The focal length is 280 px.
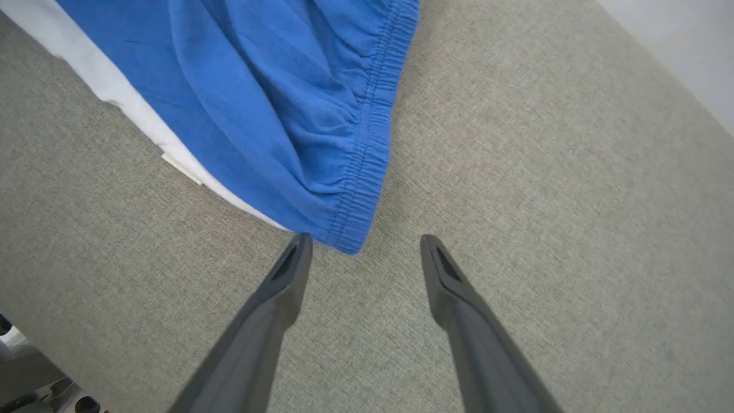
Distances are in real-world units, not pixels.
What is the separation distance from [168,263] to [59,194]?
2.88 inches

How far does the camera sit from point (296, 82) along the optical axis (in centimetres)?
13.8

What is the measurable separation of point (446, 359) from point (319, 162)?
0.427ft

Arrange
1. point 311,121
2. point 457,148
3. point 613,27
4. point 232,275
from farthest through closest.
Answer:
point 613,27
point 457,148
point 232,275
point 311,121

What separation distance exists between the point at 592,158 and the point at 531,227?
7.6cm

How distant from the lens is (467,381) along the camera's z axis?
0.214ft

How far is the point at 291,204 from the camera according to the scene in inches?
5.24

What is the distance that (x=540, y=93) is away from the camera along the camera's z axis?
0.197m

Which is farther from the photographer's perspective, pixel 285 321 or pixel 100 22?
pixel 100 22

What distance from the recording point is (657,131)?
0.724 ft

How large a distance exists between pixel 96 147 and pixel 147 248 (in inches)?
2.48

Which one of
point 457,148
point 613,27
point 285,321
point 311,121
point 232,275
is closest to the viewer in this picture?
point 285,321

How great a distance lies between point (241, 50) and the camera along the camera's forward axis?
0.136 meters

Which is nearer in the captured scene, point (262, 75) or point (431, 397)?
point (262, 75)

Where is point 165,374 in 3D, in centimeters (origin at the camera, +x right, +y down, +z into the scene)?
(-10.5, 8.9, 14.6)

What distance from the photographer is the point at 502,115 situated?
0.612 feet

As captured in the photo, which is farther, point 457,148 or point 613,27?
point 613,27

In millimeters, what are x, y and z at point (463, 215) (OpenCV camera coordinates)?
(60, 5, 170)

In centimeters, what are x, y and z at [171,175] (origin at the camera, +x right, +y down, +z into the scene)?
(-10.5, -1.7, 15.3)

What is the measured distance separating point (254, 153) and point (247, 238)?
5.5 cm

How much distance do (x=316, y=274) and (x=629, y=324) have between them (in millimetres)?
211

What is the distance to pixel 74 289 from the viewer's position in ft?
0.489

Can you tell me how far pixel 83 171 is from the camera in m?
0.150
